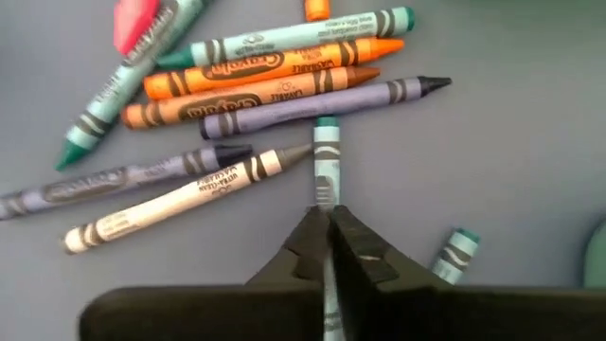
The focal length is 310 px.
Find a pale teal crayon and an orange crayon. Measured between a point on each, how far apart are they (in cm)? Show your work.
Pale teal crayon: at (388, 23), depth ≈ 10.9 cm
Orange crayon: at (278, 64), depth ≈ 10.6 cm
Gap in the image plane ≈ 4.2 cm
Depth gap = 10.9 - 10.6 = 0.3 cm
Straight-line distance = √(gap in the image plane² + depth gap²) = √(4.2² + 0.3²) = 4.2 cm
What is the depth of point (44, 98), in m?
0.112
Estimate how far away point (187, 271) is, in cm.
11.4
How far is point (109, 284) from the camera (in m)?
0.113
